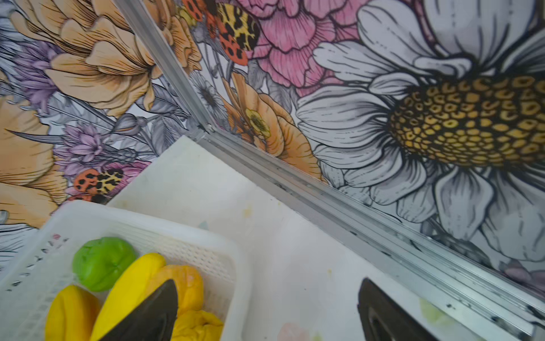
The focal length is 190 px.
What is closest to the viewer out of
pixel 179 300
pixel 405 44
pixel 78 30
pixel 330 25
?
pixel 405 44

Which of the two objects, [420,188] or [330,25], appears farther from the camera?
[420,188]

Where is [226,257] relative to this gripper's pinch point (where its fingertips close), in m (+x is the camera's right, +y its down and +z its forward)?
(-0.036, 0.016, 0.082)

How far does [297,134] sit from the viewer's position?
30.6cm

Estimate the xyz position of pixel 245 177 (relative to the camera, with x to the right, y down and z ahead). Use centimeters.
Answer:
(-4.1, -0.5, 35.9)

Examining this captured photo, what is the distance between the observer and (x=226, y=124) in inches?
19.75

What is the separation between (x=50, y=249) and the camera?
28.3 centimetres

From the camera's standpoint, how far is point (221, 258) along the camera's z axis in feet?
0.613

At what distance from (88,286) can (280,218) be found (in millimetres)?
280

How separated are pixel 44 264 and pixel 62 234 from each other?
0.042 meters

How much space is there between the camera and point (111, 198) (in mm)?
475

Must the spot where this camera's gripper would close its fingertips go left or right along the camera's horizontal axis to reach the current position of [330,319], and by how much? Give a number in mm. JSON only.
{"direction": "right", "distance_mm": 70}

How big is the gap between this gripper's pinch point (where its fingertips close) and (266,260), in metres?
0.178

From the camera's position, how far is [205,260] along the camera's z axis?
0.706 feet

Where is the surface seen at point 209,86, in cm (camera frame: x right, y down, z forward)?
(-12.3, -18.7, 40.7)

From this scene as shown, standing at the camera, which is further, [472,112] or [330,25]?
[330,25]

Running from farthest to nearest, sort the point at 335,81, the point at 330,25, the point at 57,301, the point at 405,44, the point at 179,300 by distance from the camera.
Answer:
the point at 57,301 → the point at 179,300 → the point at 335,81 → the point at 330,25 → the point at 405,44

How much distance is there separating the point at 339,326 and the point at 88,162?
545 millimetres

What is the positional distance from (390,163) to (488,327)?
0.161 m

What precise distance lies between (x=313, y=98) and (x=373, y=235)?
7.42 inches

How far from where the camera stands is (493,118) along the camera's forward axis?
13.0 centimetres

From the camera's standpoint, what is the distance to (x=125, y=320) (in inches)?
2.70

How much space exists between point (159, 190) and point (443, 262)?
19.27 inches

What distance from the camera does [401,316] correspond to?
0.221 ft

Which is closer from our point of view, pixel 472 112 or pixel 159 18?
pixel 472 112

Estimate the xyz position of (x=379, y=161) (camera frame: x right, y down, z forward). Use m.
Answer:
(0.134, -0.021, 0.227)

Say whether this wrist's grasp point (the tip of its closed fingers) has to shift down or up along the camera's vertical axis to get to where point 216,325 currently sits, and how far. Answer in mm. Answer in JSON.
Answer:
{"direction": "down", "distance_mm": 93}
